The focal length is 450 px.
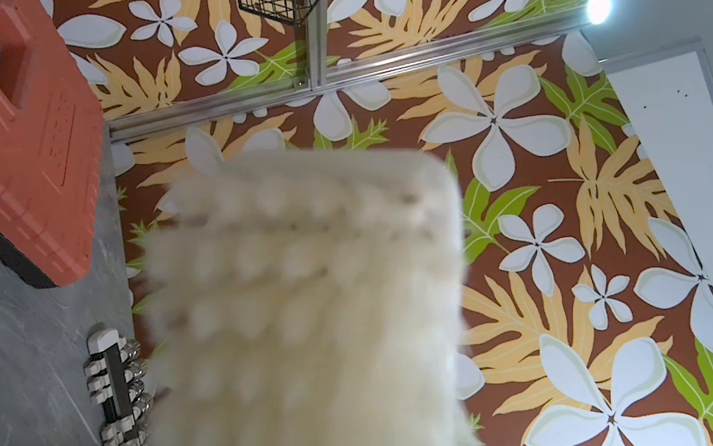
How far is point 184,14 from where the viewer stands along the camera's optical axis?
0.638 m

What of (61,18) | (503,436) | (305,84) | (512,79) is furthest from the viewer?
(512,79)

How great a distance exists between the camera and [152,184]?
0.808m

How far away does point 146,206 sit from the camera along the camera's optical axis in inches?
31.30

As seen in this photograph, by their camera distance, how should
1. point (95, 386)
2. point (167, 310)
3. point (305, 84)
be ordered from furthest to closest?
point (305, 84), point (95, 386), point (167, 310)

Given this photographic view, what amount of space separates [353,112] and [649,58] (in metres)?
0.682

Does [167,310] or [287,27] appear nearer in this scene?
[167,310]

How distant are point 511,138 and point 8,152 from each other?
2.578 ft

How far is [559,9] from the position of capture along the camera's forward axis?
3.041 ft

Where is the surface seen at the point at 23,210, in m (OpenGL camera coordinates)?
(-0.283, 0.010, -0.354)

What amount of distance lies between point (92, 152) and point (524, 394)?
0.711 meters

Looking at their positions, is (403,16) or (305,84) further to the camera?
(305,84)

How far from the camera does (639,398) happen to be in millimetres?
752

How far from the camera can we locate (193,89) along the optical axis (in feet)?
2.623

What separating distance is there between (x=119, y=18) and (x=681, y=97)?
1.120 m

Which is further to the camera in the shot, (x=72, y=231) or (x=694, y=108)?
(x=694, y=108)

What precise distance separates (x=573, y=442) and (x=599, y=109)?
0.565 m

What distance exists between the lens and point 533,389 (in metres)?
0.743

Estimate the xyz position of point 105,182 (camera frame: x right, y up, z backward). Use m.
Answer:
(-0.401, 0.059, -0.679)

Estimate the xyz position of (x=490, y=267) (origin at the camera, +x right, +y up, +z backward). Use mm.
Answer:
(225, -73, -796)

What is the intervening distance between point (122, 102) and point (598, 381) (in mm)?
913

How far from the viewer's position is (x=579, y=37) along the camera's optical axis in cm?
96.0

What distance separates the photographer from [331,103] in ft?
2.869
